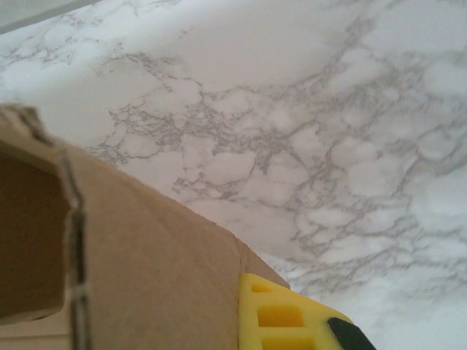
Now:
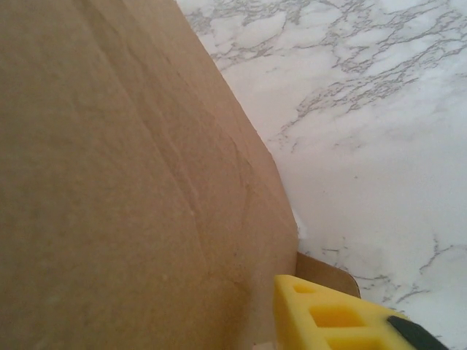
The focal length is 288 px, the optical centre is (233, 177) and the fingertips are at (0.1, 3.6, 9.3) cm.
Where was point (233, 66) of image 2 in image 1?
[197, 201]
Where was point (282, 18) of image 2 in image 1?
[251, 160]
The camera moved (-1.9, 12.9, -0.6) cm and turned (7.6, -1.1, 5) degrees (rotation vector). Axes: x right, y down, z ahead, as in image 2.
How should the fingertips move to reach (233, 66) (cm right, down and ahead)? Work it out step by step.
Same point in image 1: (197, 201)
Lens distortion: small
With the camera's turn undone = (197, 201) rotated by (-7.6, 1.1, -5) degrees = (206, 243)
Shift in y = 243 − 66 = 177 px
Pixels from centre = 243 − 177 = 66 px
Depth = (focal length × move down − pixels from centre × move ahead) ÷ shift = (288 × 12.9 − 66 × (-0.6)) ÷ 177 = (3715.2 − (-39.6)) ÷ 177 = 3754.8 ÷ 177 = 21.2 cm
Right of the camera = (x − centre x) × depth ÷ focal length = (233 − 233) × 21.2 ÷ 288 = 0.0 cm
Down from the camera = (y − centre y) × depth ÷ focal length = (66 − 177) × 21.2 ÷ 288 = -8.2 cm
Offset = (right, down, depth) − fingertips = (0.0, -8.2, 21.2) − (0.1, 3.6, 9.3) = (-0.1, -11.8, 11.9) cm
Between the fingers? no
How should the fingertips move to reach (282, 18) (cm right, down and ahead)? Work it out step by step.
Same point in image 1: (251, 160)
Lens distortion: small
With the camera's turn undone = (251, 160) rotated by (-7.6, 1.1, -5) degrees = (257, 196)
Shift in y = 196 − 18 = 178 px
Pixels from centre = 196 − 177 = 19 px
Depth = (focal length × move down − pixels from centre × move ahead) ÷ shift = (288 × 12.9 − 19 × (-0.6)) ÷ 178 = (3715.2 − (-11.4)) ÷ 178 = 3726.6 ÷ 178 = 20.9 cm
Right of the camera = (x − centre x) × depth ÷ focal length = (282 − 233) × 20.9 ÷ 288 = 3.6 cm
Down from the camera = (y − centre y) × depth ÷ focal length = (18 − 177) × 20.9 ÷ 288 = -11.5 cm
Offset = (right, down, depth) − fingertips = (3.6, -11.5, 20.9) − (0.1, 3.6, 9.3) = (3.5, -15.1, 11.6) cm
Between the fingers? no
